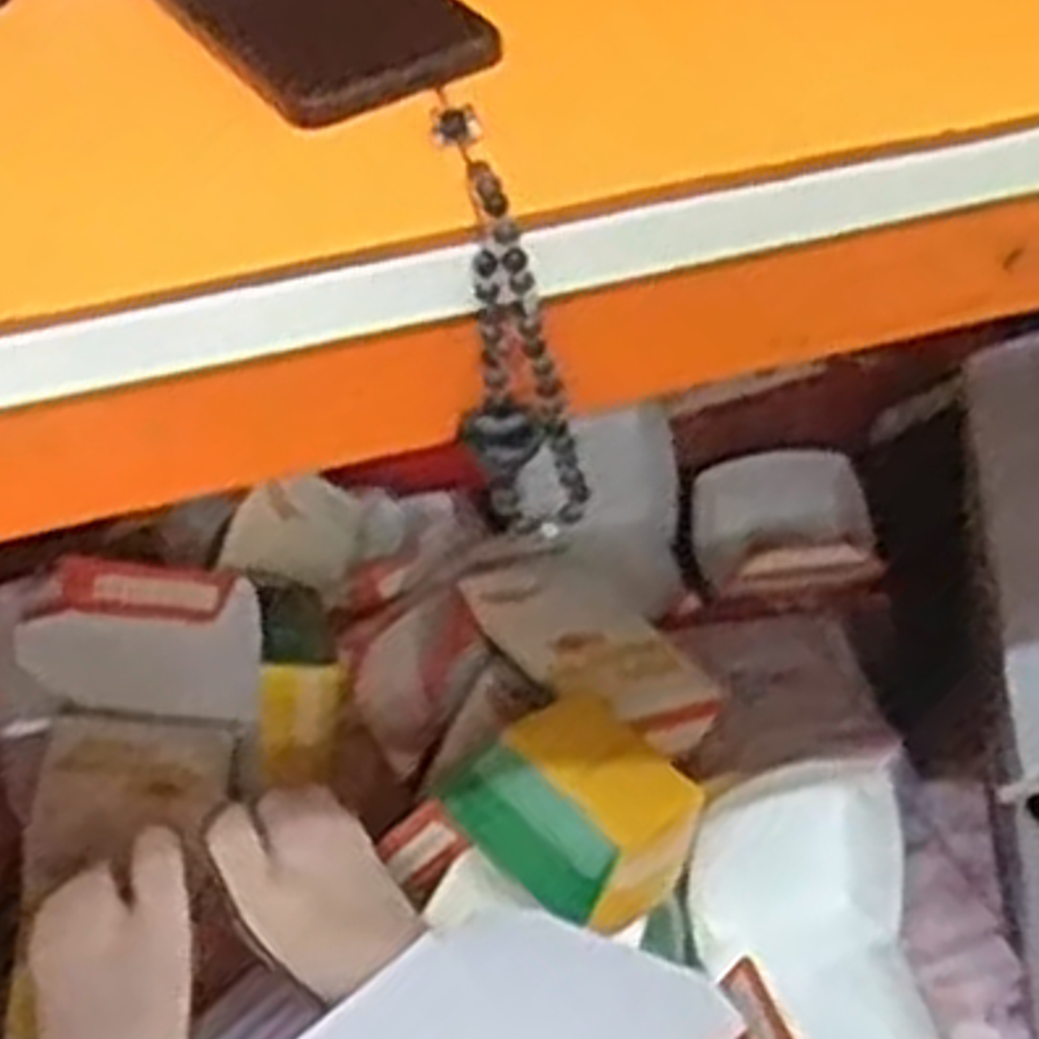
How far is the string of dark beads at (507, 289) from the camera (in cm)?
58.7
